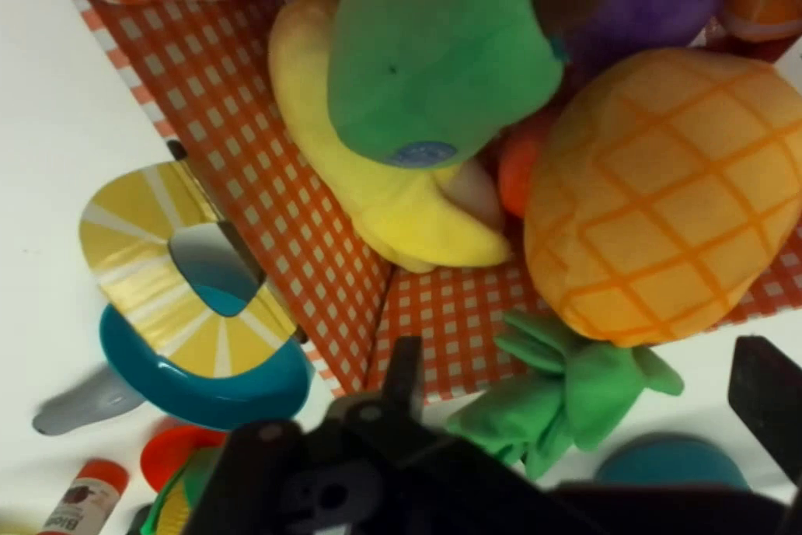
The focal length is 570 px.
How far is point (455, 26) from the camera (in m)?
0.145
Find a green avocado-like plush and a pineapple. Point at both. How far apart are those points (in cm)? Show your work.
Green avocado-like plush: pixel (437, 78), depth ≈ 15.1 cm
Pineapple: pixel (671, 195), depth ≈ 15.8 cm
Gap in the image plane ≈ 7.1 cm
Depth gap = 15.8 - 15.1 = 0.7 cm
Straight-line distance = √(gap in the image plane² + depth gap²) = √(7.1² + 0.7²) = 7.1 cm
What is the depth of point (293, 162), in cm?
22.5
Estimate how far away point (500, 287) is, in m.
0.258
